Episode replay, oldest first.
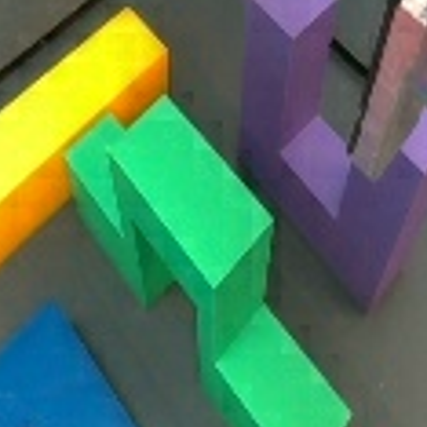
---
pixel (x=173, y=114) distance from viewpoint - 0.227 m
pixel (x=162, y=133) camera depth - 0.224 m
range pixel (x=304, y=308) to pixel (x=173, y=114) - 0.120 m
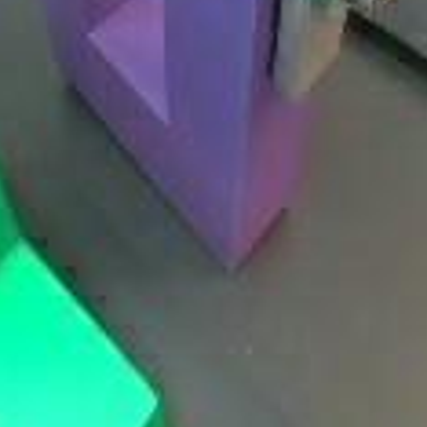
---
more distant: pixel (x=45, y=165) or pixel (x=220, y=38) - Pixel (x=45, y=165)
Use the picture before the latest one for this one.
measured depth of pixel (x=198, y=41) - 0.377 m
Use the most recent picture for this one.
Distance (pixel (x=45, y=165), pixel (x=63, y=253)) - 0.030 m
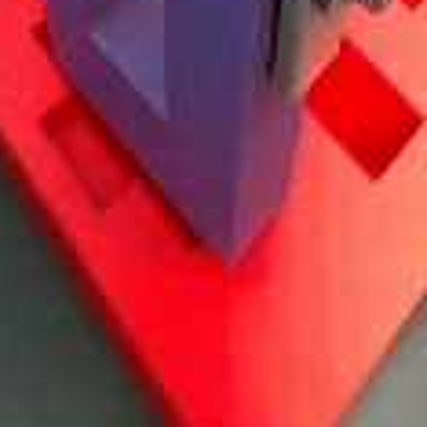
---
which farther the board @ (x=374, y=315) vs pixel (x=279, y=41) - The board @ (x=374, y=315)
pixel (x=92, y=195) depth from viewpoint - 0.227 m
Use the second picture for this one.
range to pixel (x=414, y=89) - 0.231 m
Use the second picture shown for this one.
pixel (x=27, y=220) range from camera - 0.207 m
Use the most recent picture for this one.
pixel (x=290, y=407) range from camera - 0.189 m
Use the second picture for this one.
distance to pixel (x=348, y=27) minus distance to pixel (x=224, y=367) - 0.061 m
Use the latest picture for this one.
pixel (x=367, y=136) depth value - 0.267 m
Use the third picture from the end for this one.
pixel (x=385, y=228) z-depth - 0.255 m
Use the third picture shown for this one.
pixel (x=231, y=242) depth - 0.188 m
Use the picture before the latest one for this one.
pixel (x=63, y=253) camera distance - 0.201 m
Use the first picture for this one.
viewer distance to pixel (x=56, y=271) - 0.311 m
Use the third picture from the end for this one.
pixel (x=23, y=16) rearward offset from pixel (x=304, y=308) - 0.056 m
